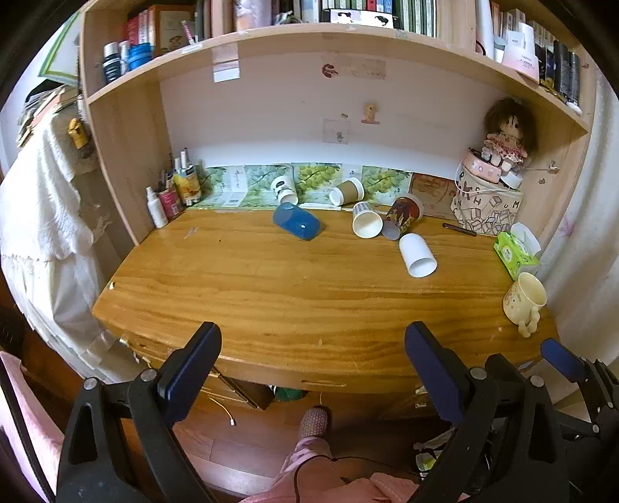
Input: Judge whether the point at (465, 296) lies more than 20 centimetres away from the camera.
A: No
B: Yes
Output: B
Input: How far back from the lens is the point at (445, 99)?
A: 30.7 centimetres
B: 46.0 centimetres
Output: B
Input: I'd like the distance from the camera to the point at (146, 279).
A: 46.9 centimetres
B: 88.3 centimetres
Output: A
